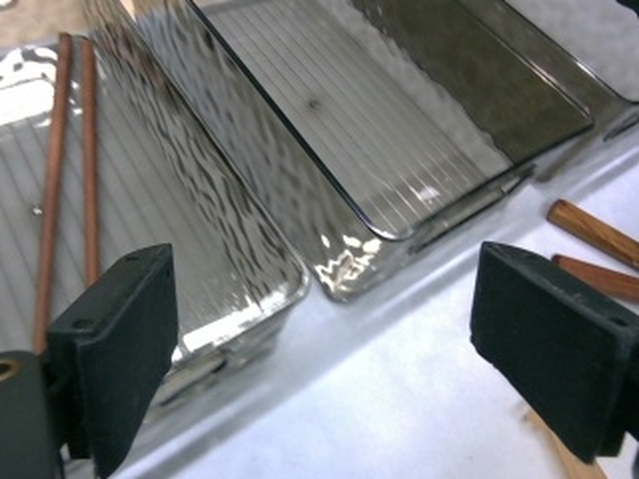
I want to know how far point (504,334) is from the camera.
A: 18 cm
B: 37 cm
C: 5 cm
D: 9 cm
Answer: D: 9 cm
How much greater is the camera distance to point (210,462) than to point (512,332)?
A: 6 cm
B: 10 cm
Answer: B: 10 cm
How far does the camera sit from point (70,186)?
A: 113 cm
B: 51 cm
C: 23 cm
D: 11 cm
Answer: C: 23 cm
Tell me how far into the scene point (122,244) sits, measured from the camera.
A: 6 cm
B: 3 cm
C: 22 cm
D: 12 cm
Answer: C: 22 cm
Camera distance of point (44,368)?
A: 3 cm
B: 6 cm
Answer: B: 6 cm
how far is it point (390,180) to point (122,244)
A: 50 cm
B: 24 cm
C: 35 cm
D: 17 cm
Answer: D: 17 cm
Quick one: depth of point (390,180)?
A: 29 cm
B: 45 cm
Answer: A: 29 cm
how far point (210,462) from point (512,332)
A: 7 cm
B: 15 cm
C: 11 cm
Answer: B: 15 cm
